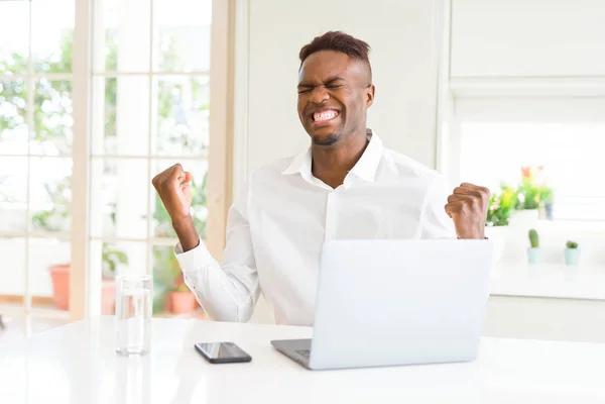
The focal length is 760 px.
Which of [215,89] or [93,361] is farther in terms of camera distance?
[215,89]

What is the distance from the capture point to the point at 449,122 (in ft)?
10.5

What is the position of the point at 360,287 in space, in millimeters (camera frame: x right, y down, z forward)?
(97, 142, 1258)

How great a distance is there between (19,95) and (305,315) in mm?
2270

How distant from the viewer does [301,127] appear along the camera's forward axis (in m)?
3.01

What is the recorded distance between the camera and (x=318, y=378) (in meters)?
1.22

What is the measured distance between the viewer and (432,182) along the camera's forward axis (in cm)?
216

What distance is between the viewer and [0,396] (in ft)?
3.56

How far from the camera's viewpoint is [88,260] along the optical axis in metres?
3.45

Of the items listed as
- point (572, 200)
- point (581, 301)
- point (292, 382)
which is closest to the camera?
point (292, 382)

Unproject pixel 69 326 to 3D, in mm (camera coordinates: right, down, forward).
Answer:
(-488, 260, 1577)

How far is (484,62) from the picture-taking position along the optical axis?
290 cm

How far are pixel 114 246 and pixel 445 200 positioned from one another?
2563 mm

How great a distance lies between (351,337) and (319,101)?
100 centimetres

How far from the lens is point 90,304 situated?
3.46 meters

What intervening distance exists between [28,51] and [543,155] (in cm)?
246

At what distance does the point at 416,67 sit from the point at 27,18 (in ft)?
6.48

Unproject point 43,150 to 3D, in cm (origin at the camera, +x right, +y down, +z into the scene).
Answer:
(-125, -25, 364)

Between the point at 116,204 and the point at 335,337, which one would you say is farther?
the point at 116,204

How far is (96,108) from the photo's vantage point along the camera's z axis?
3.46 m

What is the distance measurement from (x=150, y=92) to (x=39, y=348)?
223 centimetres

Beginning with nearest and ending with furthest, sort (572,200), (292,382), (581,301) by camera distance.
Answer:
(292,382)
(581,301)
(572,200)
